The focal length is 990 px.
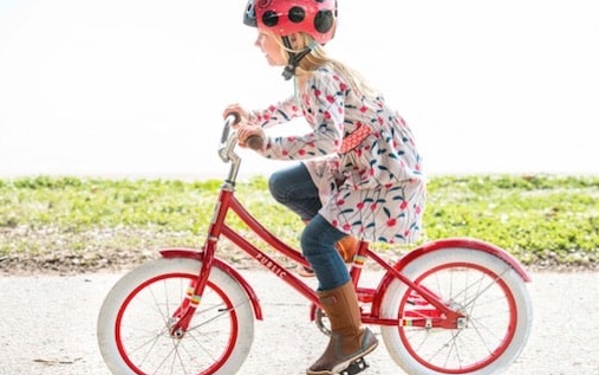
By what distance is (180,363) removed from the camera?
4.41m

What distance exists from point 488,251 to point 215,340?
4.85 ft

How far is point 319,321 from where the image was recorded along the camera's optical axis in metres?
4.04

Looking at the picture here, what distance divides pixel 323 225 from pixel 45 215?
420cm

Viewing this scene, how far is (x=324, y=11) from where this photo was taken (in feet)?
12.3

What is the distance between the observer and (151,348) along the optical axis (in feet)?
13.9

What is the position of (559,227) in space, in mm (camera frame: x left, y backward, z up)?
(-1856, -7069, -287)

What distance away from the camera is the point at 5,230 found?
7131mm

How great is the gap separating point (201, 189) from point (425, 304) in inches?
194

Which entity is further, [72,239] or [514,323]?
[72,239]

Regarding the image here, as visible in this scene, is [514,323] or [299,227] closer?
[514,323]

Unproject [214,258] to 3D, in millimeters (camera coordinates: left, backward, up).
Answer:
(340, -3947, -284)

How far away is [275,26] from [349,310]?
1.14 metres

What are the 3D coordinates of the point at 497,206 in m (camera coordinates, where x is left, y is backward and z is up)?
(-1.60, -7.97, -0.15)

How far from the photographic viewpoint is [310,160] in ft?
13.0

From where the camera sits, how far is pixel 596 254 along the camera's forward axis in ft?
21.3

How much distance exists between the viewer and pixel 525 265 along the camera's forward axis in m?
6.36

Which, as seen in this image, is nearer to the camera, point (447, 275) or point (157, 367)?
point (157, 367)

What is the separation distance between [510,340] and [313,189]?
1056 millimetres

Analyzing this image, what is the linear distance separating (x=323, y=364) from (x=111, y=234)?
3.41 m

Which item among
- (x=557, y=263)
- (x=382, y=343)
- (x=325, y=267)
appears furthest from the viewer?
(x=557, y=263)

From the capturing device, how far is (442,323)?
4101 mm

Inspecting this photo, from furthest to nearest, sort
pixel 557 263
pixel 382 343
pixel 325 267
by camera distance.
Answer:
1. pixel 557 263
2. pixel 382 343
3. pixel 325 267
